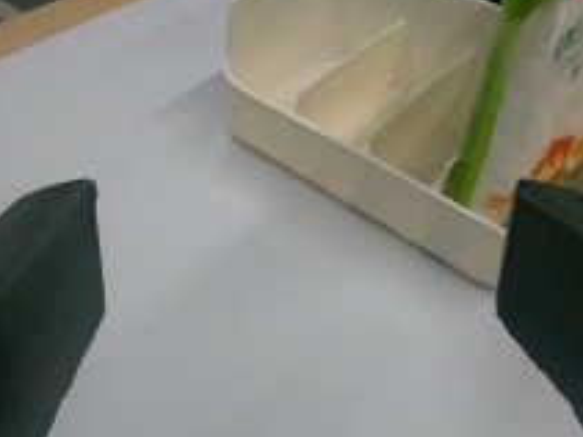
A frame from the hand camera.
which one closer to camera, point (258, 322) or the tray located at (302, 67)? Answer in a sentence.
Pretty sure it's point (258, 322).
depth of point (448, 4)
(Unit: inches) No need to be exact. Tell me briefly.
16 inches, roughly.
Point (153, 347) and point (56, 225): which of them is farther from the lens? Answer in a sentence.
It's point (153, 347).
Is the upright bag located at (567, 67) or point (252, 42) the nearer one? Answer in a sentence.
The upright bag located at (567, 67) is the nearer one.
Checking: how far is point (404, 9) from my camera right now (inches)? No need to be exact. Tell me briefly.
Maybe 17 inches.
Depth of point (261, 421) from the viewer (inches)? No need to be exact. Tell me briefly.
11 inches, roughly.
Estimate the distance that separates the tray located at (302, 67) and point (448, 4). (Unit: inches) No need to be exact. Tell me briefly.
Best guess: 4 inches.
